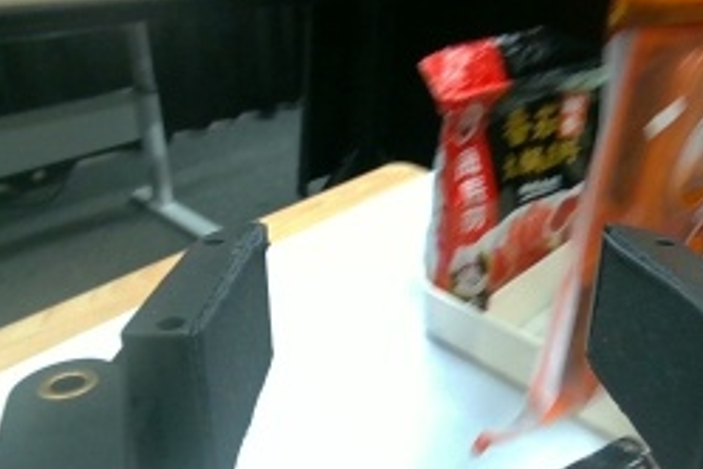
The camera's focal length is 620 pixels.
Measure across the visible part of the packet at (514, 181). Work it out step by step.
Actual size ≈ 17.0 cm
Opposite edges: (508, 36), (518, 276)
Size in the image = √((518 − 508)² + (276 − 36)²) = 240 px
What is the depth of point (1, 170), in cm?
160.6
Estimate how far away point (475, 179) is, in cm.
41.4
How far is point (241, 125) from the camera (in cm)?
272.2
